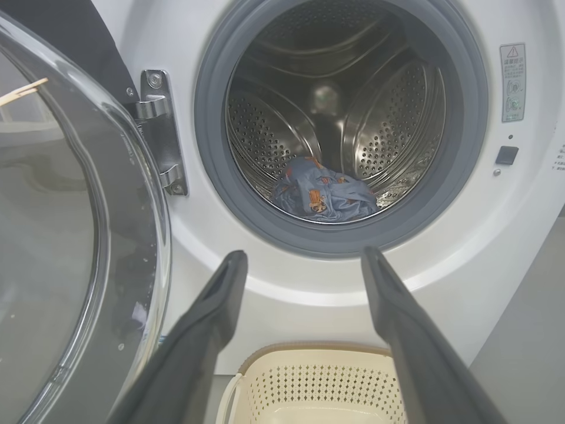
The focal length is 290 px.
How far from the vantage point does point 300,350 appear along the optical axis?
45.5 centimetres

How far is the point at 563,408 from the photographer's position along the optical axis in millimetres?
450

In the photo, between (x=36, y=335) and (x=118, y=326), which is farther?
(x=118, y=326)

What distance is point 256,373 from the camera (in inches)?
17.66

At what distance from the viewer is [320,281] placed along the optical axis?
42.3 centimetres

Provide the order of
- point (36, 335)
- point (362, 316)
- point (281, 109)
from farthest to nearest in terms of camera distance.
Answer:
point (281, 109), point (362, 316), point (36, 335)

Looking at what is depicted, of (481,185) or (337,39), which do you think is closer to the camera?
(481,185)

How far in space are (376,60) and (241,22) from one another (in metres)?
0.360

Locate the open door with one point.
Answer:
(25, 235)

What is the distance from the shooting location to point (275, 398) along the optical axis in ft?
1.605

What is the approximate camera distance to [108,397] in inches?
10.75

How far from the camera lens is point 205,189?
0.359m

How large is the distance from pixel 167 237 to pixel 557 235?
131.2 cm

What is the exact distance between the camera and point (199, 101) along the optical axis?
11.85 inches

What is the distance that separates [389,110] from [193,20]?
0.439 meters

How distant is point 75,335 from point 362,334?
1.220 ft

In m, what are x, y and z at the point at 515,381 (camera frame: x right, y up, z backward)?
(0.450, -0.330, -0.503)

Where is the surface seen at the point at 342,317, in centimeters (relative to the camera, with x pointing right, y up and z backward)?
(9.1, -16.2, -43.3)
